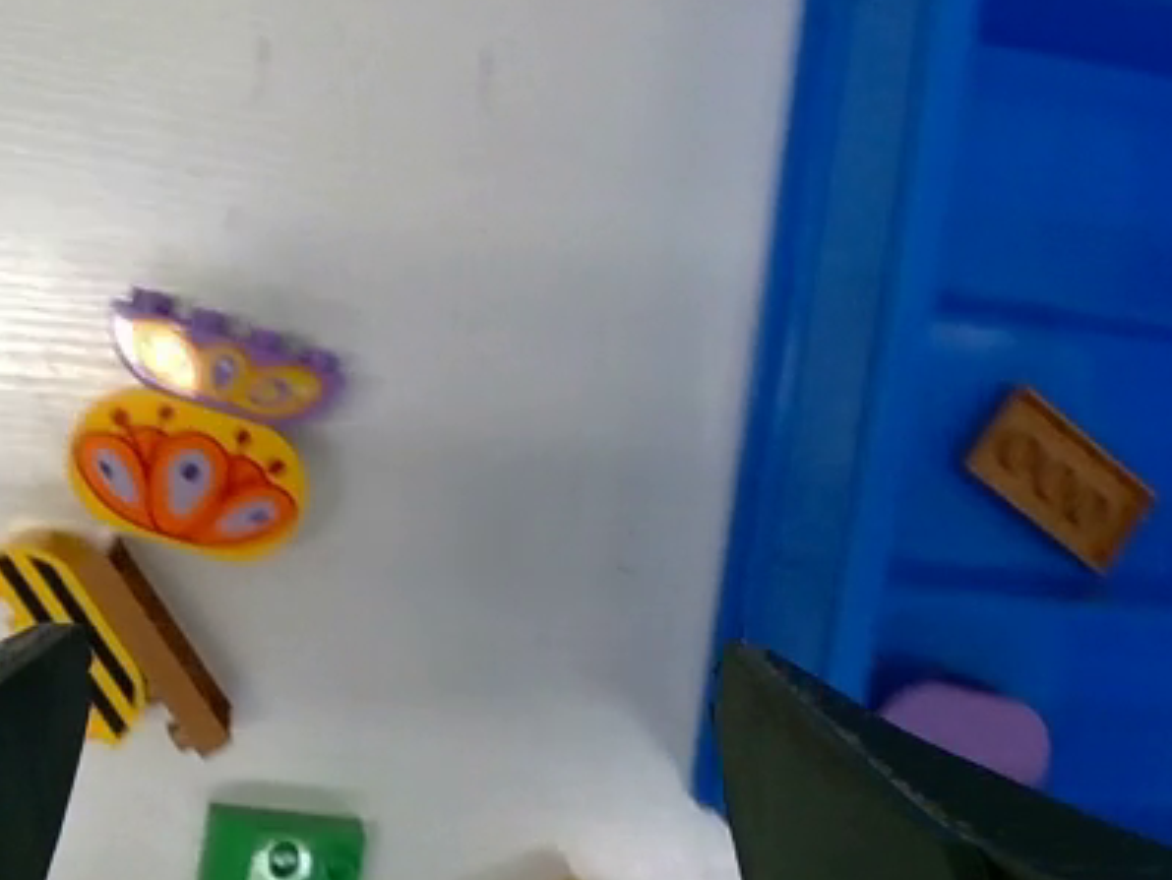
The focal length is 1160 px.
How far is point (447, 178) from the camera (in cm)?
33.6
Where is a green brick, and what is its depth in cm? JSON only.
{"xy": [278, 872], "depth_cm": 34.1}
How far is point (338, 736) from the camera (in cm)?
35.7
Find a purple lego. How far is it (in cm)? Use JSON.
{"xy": [199, 355], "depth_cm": 30.2}
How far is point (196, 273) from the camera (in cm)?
32.8
